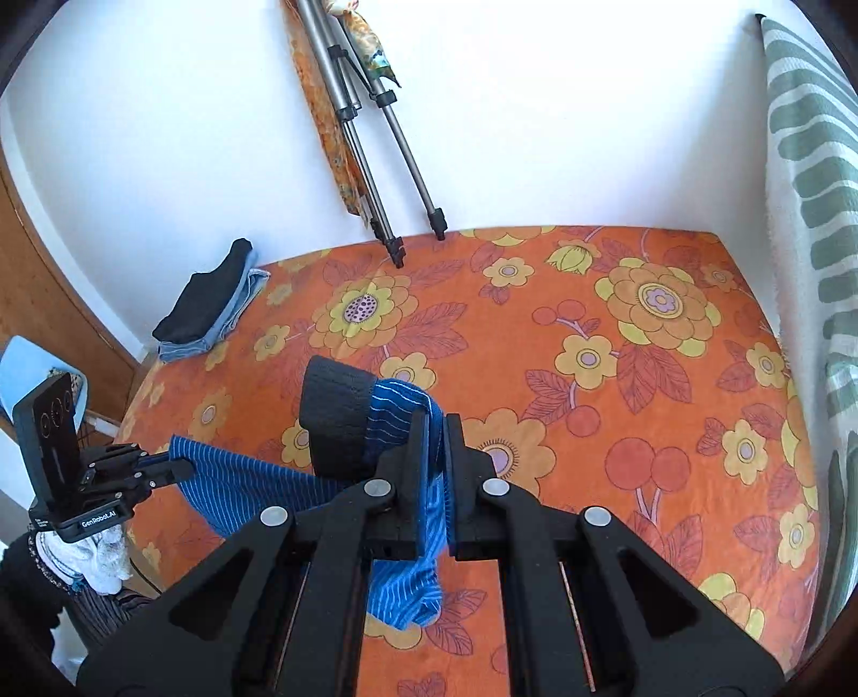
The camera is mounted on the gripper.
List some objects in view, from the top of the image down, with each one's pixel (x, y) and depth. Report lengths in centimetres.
- orange patterned scarf: [349, 182]; 46.3 cm
- folded blue jeans: [252, 281]; 61.6 cm
- black folded cloth: [206, 296]; 57.2 cm

